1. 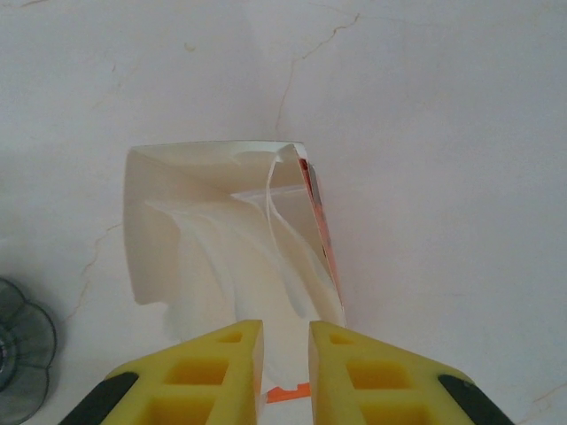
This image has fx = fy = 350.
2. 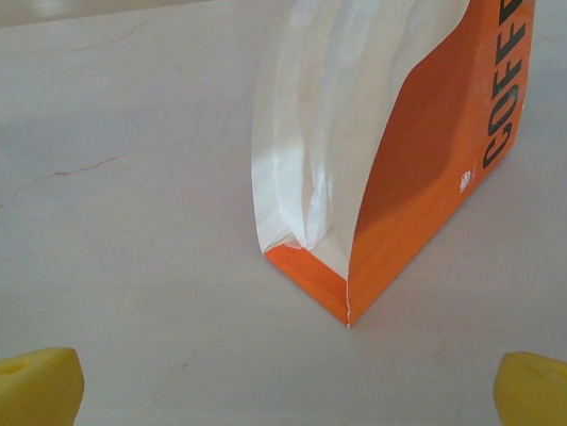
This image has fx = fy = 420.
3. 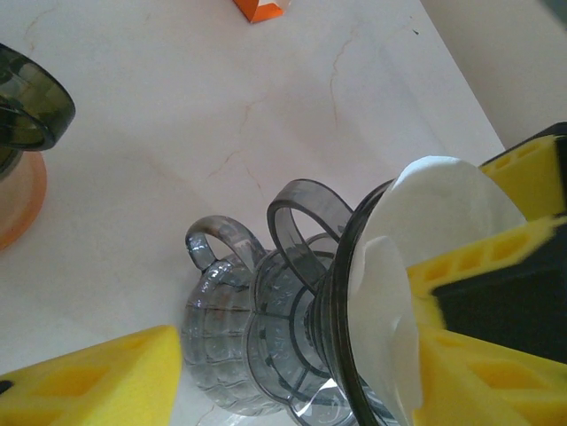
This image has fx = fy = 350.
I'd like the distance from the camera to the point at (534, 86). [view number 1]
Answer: 234 mm.
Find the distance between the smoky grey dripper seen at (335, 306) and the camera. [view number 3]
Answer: 102 mm.
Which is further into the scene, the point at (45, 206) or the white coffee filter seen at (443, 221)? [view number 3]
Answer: The point at (45, 206).
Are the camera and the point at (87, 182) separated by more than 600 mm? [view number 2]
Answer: No.
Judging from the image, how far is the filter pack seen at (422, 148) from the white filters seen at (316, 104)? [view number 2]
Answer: 41 mm.
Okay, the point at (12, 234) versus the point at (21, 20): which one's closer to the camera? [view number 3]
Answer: The point at (12, 234).
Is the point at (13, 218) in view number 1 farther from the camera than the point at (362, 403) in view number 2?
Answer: Yes.
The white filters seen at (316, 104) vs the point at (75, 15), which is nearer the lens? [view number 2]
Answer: The white filters seen at (316, 104).
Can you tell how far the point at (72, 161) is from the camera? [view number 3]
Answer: 232 mm.
